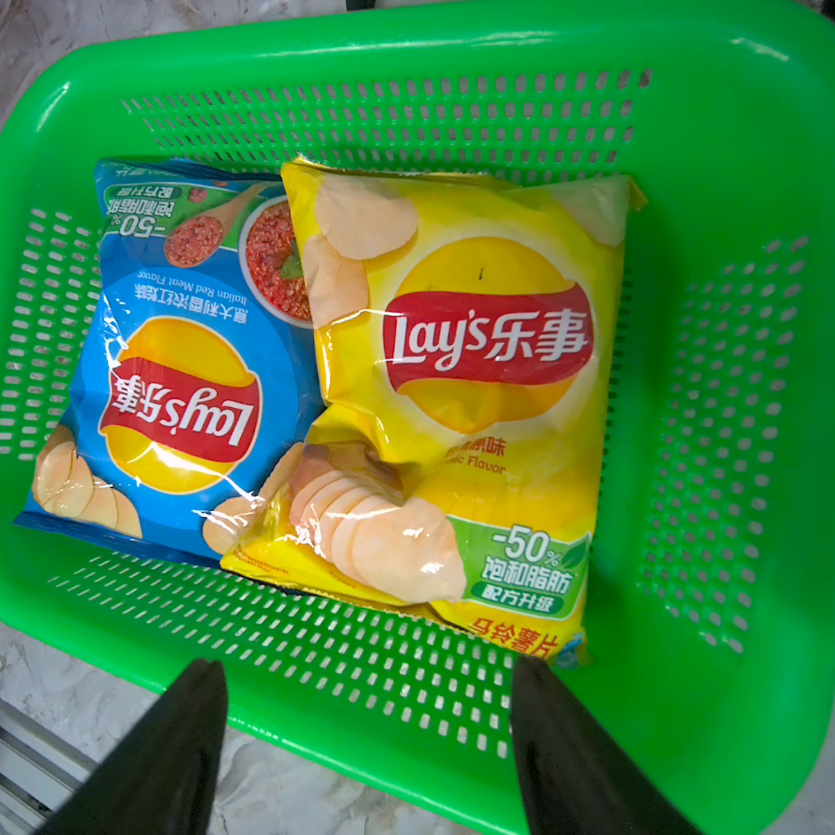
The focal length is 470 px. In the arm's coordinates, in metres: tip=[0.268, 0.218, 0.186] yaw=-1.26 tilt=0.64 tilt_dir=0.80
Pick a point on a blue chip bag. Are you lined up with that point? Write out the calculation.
Blue chip bag: at (194, 384)
Where the gripper would land, going straight down: (446, 581)
Gap right in the picture ≈ -0.118 m
Gap up in the picture ≈ 0.075 m
Picture right, in the arm's axes = (cos(yaw), sin(yaw)) = (cos(-1.26), sin(-1.26)) = (0.306, -0.952)
Picture up, in the arm's axes = (-sin(yaw), cos(yaw)) = (0.952, 0.306)
Move = gap right · picture right + gap up · picture up = -0.118 · (0.306, -0.952) + 0.075 · (0.952, 0.306) = (0.035, 0.135) m
Target = tip + move = (0.268, 0.218) + (0.035, 0.135) = (0.303, 0.353) m
Distance to move = √(0.035² + 0.135²) = 0.139 m
Lined up (within 0.02 m)? 0.139 ≥ 0.02, so no
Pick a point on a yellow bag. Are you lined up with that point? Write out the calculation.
Yellow bag: at (431, 509)
Where the gripper would land, going straight down: (446, 581)
Gap right in the picture ≈ -0.003 m
Gap up in the picture ≈ 0.025 m
Picture right, in the arm's axes = (cos(yaw), sin(yaw)) = (cos(-1.26), sin(-1.26)) = (0.306, -0.952)
Picture up, in the arm's axes = (-sin(yaw), cos(yaw)) = (0.952, 0.306)
Move = gap right · picture right + gap up · picture up = -0.003 · (0.306, -0.952) + 0.025 · (0.952, 0.306) = (0.023, 0.011) m
Target = tip + move = (0.268, 0.218) + (0.023, 0.011) = (0.291, 0.229) m
Distance to move = √(0.023² + 0.011²) = 0.025 m
Lined up (within 0.02 m)? 0.025 ≥ 0.02, so no
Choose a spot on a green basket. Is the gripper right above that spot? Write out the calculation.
Green basket: at (723, 99)
Where the gripper would land, going straight down: (446, 581)
Gap right in the picture ≈ 0.095 m
Gap up in the picture ≈ 0.156 m
Picture right, in the arm's axes = (cos(yaw), sin(yaw)) = (cos(-1.26), sin(-1.26)) = (0.306, -0.952)
Picture up, in the arm's axes = (-sin(yaw), cos(yaw)) = (0.952, 0.306)
Move = gap right · picture right + gap up · picture up = 0.095 · (0.306, -0.952) + 0.156 · (0.952, 0.306) = (0.178, -0.043) m
Target = tip + move = (0.268, 0.218) + (0.178, -0.043) = (0.446, 0.175) m
Distance to move = √(0.178² + (-0.043)²) = 0.183 m
Lined up (within 0.02 m)? 0.183 ≥ 0.02, so no
